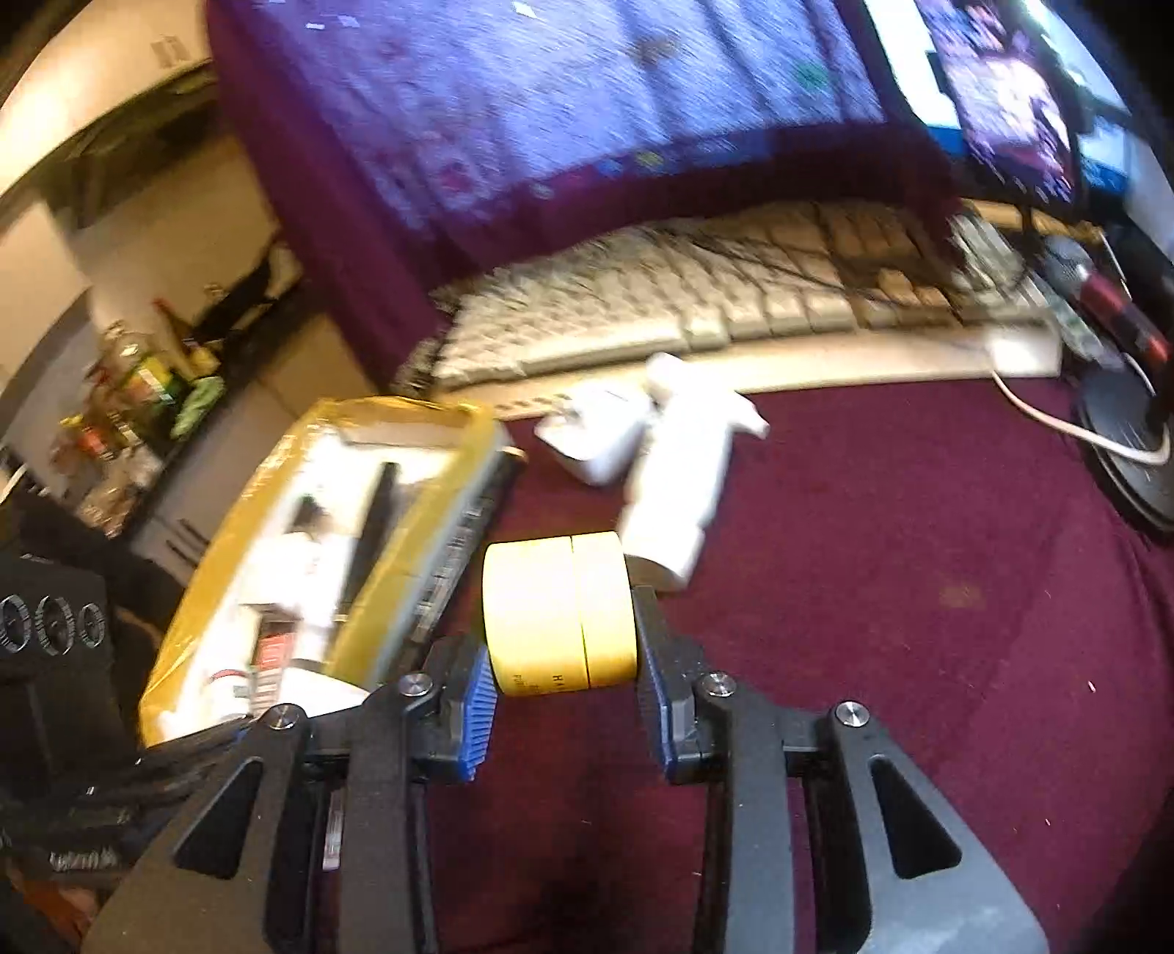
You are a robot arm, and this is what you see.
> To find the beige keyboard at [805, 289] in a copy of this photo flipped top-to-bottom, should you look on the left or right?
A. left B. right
B. right
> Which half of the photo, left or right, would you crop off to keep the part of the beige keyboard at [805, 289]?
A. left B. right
A. left
